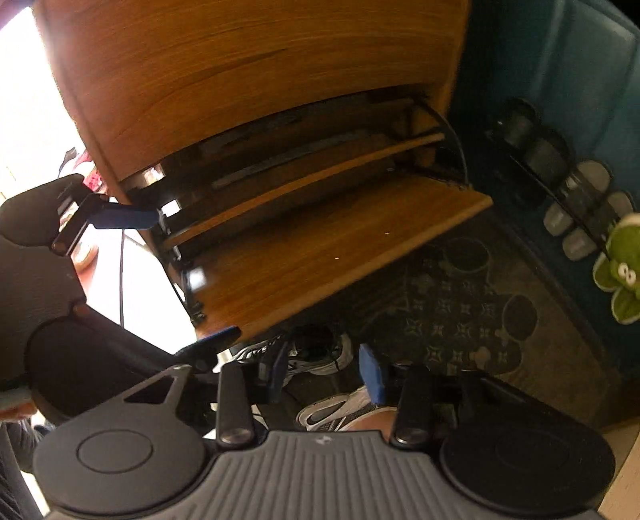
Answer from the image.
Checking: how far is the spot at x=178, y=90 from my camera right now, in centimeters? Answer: 25.6 centimeters
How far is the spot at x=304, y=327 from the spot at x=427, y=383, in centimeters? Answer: 45.1 centimeters
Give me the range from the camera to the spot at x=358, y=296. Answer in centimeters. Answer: 65.5 centimeters
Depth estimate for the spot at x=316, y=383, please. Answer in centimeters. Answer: 55.3 centimeters
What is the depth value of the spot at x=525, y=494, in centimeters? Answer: 3.2 centimeters
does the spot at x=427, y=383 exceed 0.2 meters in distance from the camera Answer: nope
